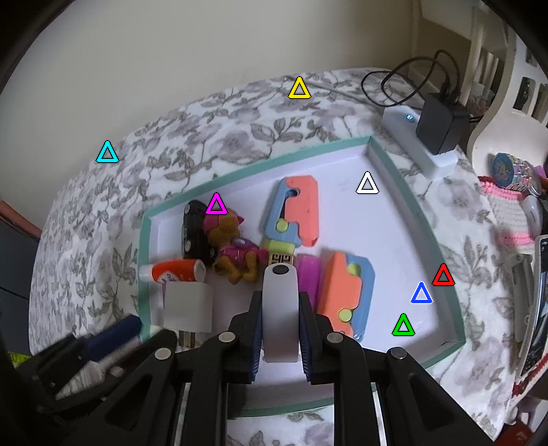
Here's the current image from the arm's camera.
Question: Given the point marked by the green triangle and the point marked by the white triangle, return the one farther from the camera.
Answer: point marked by the white triangle

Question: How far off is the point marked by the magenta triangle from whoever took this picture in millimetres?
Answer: 239

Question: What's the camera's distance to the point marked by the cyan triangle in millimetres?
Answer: 431

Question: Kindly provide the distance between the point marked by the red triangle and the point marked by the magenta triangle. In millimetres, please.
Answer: 247

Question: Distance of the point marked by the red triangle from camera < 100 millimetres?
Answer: Nope

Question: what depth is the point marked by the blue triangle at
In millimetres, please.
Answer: 158

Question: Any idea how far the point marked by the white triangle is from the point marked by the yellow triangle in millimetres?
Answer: 245

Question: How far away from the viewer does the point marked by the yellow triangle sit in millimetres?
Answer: 309

